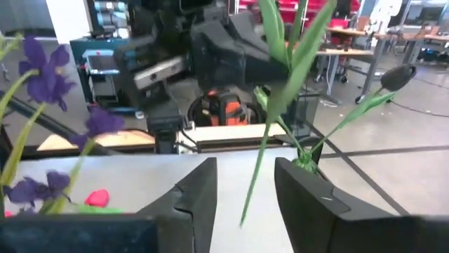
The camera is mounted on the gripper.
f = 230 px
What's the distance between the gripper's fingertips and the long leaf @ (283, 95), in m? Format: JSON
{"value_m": 0.103}
